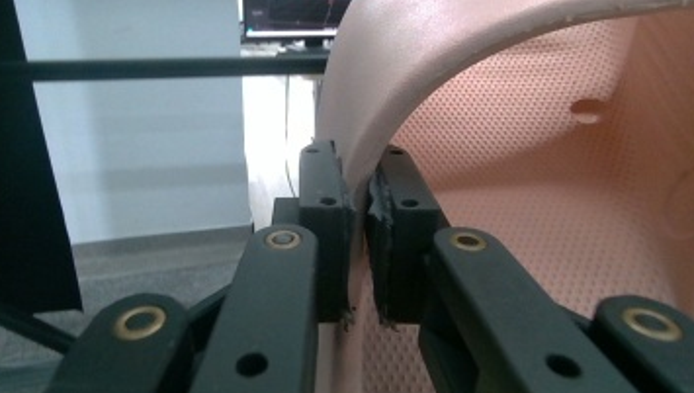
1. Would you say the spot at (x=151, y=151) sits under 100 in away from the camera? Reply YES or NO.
YES
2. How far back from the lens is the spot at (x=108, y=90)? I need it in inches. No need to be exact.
about 53 in
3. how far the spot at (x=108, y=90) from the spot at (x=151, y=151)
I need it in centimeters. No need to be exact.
about 25 cm
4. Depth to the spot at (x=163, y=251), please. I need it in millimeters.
about 1635 mm
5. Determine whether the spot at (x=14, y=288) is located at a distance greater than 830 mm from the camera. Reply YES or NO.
YES
